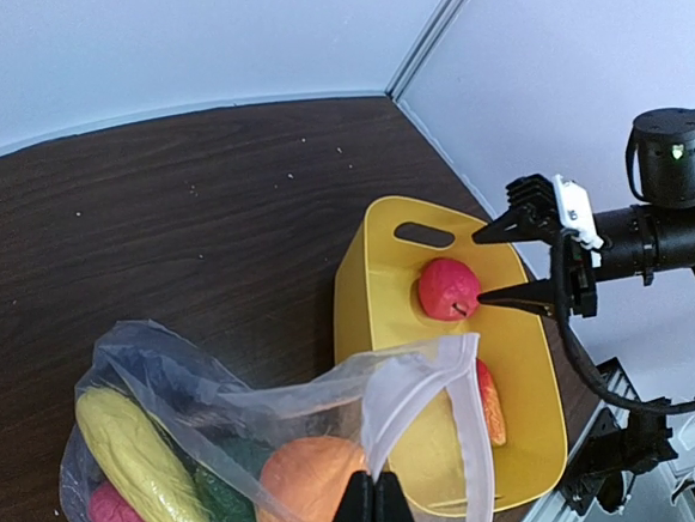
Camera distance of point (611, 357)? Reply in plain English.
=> I'd estimate 24.6 inches.
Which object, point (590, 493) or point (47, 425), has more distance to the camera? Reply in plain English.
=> Point (590, 493) is further.
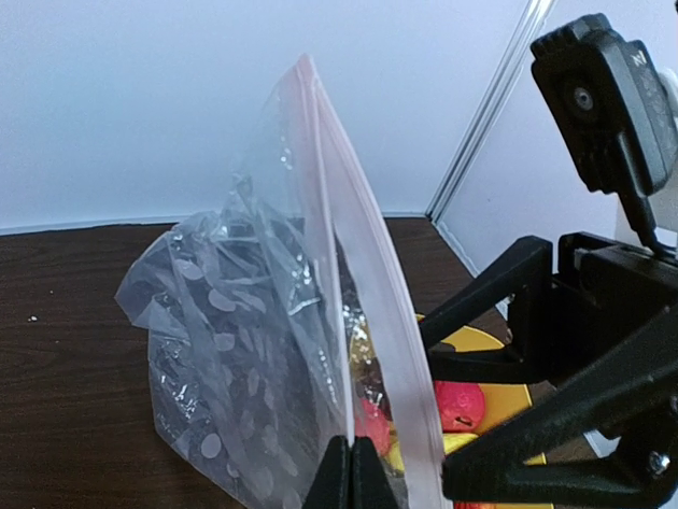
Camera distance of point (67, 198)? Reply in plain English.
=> I'd estimate 18.2 inches.
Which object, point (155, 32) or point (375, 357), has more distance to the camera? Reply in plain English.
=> Point (155, 32) is further.
